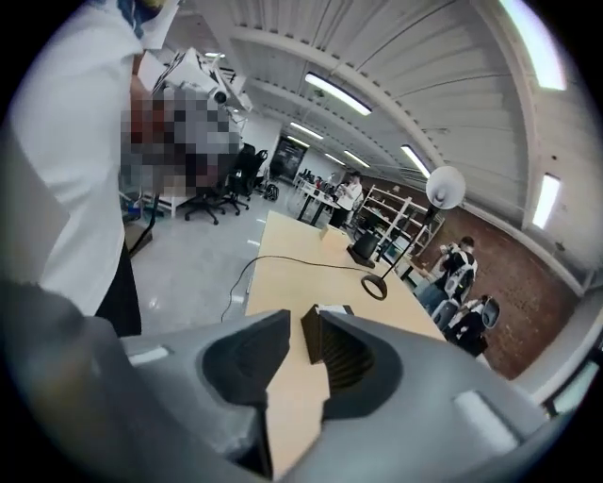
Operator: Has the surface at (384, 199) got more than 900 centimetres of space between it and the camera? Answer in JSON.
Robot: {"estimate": false}
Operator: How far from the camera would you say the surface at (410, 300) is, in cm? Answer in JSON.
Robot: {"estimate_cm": 68.8}
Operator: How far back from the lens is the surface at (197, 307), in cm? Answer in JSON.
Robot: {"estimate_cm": 82.8}
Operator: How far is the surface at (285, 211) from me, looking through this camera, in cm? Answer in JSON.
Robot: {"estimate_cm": 354.9}
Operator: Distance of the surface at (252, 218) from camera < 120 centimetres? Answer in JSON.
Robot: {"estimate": false}
